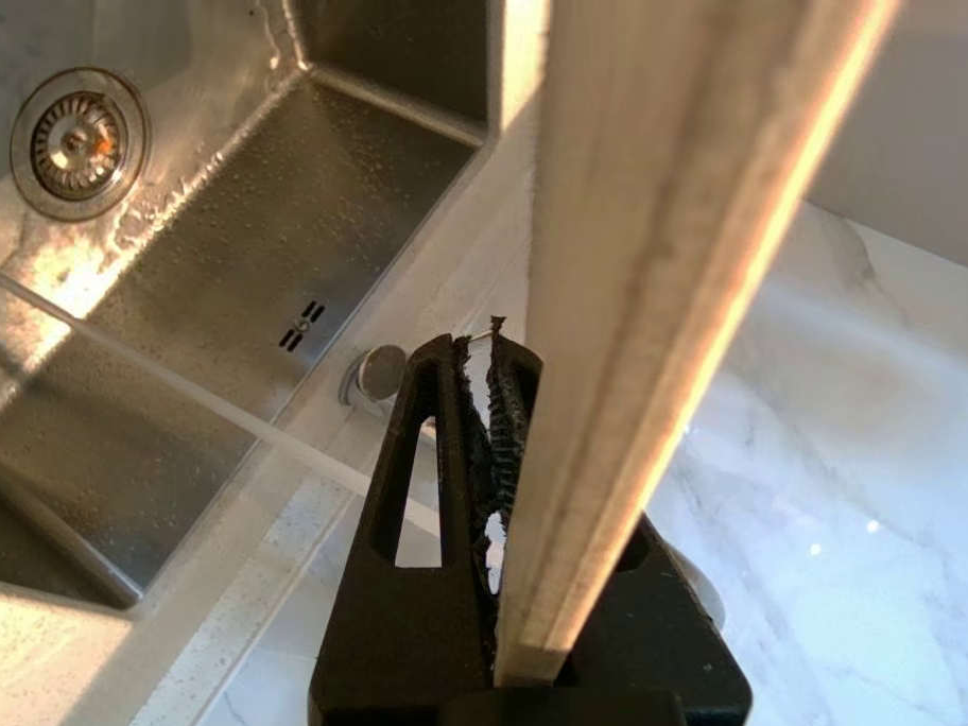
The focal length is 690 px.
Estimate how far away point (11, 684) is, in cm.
37.4
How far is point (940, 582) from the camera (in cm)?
53.5
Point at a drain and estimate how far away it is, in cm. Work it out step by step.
Position in the image: (81, 131)
Edge pixels: (79, 69), (79, 220)
Apparent span = 220 - 69 = 151 px
Actual span ≈ 11.1 cm
Distance = focal length × actual span / apparent span = 690 × 11.1 / 151 = 50.7 cm
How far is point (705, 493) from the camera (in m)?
0.59
